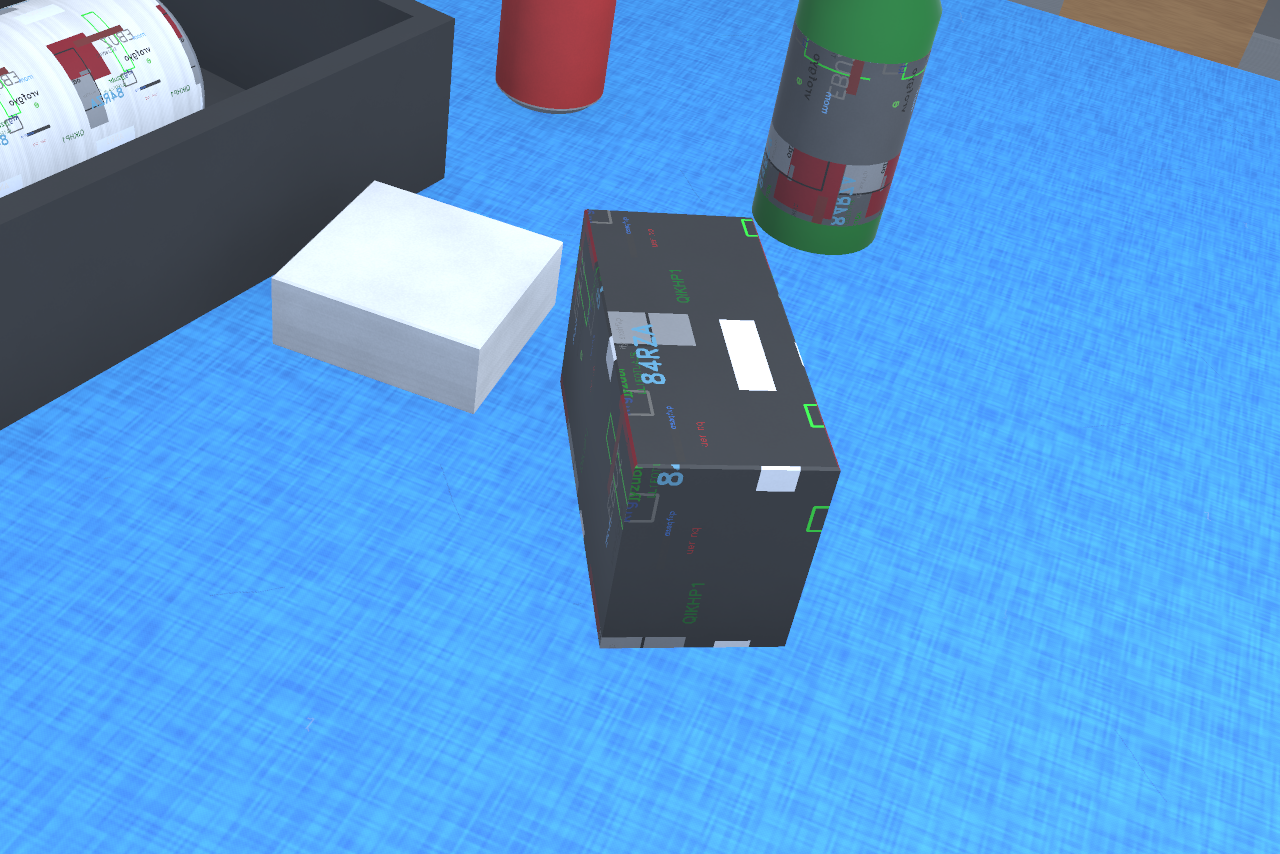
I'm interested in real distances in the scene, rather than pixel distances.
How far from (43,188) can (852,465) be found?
0.948 feet

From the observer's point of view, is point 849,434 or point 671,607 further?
point 849,434

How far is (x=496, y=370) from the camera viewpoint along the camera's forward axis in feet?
1.726

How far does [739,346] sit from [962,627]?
0.398 feet

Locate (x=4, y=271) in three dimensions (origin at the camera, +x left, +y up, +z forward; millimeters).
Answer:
(197, 48, 447)

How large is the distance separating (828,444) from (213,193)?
0.244 m

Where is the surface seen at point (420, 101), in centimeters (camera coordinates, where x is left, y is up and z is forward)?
(9.0, 13.4, 59.3)

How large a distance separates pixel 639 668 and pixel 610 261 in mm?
130

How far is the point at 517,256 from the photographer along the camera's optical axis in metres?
0.542

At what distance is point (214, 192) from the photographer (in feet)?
1.680

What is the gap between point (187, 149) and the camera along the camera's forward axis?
49.1cm

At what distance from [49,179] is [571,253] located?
21.6 centimetres

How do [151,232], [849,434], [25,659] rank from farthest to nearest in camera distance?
1. [849,434]
2. [151,232]
3. [25,659]

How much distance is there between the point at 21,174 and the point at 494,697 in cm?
26.3

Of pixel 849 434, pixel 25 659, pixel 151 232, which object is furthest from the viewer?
pixel 849 434

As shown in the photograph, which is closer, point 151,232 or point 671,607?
point 671,607

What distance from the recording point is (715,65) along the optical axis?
75.7cm

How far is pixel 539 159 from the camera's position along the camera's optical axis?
0.659 m

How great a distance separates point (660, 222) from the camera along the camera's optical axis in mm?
489

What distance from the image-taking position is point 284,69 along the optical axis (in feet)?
2.101

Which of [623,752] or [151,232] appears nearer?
[623,752]

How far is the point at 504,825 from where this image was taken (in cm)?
39.1

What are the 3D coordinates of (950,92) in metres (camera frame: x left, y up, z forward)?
(-0.166, 0.179, 0.773)
